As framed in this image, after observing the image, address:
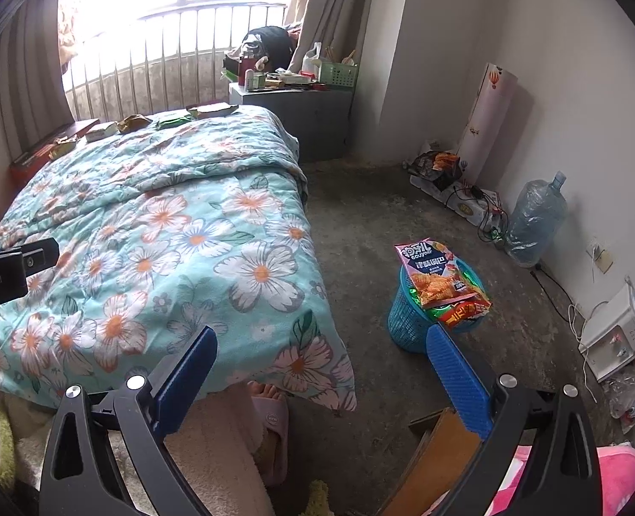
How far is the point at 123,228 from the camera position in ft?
0.773

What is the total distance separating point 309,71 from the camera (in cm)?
111.0

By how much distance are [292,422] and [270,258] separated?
497 mm

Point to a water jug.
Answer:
(535, 217)

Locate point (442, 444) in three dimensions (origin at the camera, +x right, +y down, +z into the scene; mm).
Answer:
(245, 368, 372)

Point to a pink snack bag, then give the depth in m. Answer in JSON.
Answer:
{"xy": [439, 274], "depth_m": 0.581}

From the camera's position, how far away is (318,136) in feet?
4.133

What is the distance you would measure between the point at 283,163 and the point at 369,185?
0.999 metres

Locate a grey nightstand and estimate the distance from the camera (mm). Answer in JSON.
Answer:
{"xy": [297, 103], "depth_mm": 1076}

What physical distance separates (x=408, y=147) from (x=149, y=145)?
4.644ft

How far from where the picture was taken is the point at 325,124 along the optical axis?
122.5 centimetres

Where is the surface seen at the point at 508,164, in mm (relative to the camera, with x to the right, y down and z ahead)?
(1043, -510, 1079)

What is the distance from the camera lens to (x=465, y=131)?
111.7 cm

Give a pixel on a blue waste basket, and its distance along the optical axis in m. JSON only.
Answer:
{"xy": [424, 310], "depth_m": 0.534}

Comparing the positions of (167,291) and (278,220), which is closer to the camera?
(167,291)

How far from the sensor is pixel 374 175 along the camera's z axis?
1335mm

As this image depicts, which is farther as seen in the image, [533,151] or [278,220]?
[533,151]

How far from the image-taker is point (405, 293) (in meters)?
0.566

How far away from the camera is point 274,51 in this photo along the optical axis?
120.2 centimetres

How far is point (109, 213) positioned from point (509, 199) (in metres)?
1.636

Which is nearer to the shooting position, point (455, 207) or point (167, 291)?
point (167, 291)
